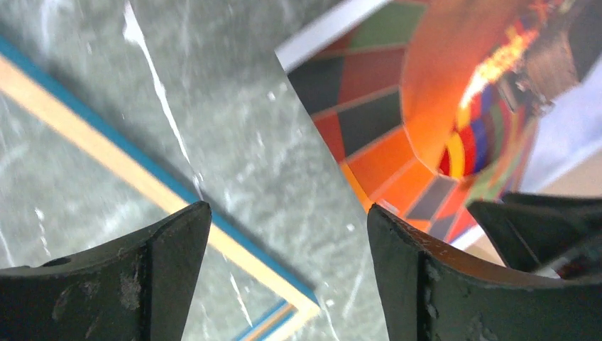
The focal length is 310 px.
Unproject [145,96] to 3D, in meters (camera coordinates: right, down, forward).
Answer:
(-0.097, -0.048, 0.192)

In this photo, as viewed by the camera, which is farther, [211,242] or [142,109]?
[211,242]

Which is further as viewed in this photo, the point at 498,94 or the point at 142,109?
the point at 498,94

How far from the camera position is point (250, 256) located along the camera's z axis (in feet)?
0.80

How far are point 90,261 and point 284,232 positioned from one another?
0.20 metres

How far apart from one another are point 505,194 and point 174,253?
350 millimetres

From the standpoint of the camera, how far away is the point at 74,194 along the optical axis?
20.3cm

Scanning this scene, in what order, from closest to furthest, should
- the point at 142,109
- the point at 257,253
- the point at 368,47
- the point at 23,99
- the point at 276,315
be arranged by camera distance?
the point at 23,99, the point at 142,109, the point at 368,47, the point at 257,253, the point at 276,315

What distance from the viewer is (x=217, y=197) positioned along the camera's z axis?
0.24m

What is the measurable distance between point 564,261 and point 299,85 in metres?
0.23

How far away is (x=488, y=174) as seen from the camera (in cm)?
31.3

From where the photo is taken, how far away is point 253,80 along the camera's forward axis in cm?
20.8

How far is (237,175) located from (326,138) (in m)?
0.07

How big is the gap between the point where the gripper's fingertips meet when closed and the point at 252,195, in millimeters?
100

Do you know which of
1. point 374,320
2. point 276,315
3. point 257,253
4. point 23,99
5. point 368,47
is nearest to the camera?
point 23,99

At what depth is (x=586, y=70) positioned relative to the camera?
29.7cm

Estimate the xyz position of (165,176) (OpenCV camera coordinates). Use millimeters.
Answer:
(-93, 3, 211)

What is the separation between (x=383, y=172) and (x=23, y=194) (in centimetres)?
26.2

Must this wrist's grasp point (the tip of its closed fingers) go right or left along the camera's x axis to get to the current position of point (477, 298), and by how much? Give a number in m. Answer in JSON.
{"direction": "right", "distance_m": 0.040}

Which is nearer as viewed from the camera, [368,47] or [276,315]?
[368,47]

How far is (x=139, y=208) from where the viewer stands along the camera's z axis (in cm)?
22.0

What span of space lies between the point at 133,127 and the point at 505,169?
0.34m

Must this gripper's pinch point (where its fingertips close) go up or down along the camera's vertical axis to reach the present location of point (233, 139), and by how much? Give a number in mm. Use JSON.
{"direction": "up", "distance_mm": 41}

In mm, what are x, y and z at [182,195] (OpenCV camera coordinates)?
(-82, 16, 213)

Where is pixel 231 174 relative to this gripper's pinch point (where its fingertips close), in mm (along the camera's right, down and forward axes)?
(-46, -16, 82)

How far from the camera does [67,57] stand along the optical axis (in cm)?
17.1

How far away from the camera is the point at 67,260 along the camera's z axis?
0.08m
